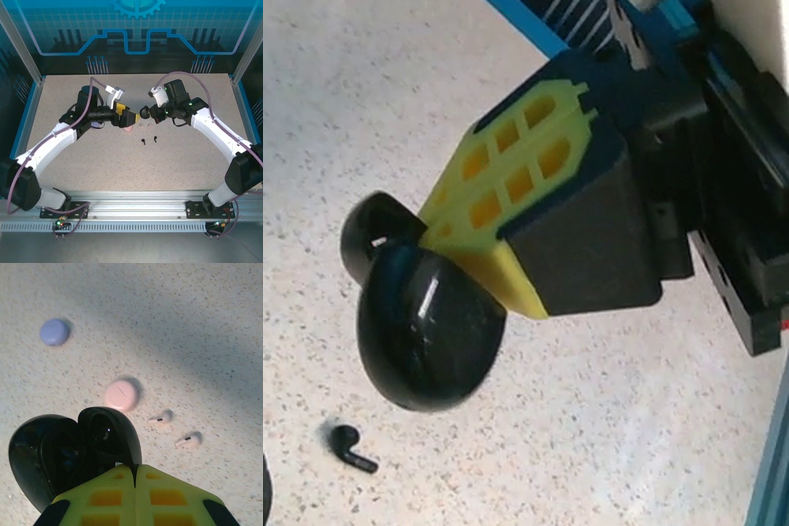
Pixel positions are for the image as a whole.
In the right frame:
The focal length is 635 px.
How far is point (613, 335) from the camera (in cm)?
50.2
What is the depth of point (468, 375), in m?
0.154
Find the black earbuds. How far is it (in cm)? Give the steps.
Position in the image: (348, 447)
Opposite edges: (336, 426), (363, 472)
Size in pixels = sqrt((363 - 336)^2 + (472 - 426)^2) = 53 px
Physical size: about 2.9 cm
Depth = focal length * physical size / size in pixels = 635 * 2.9 / 53 = 34.7 cm
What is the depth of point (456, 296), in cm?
14.9
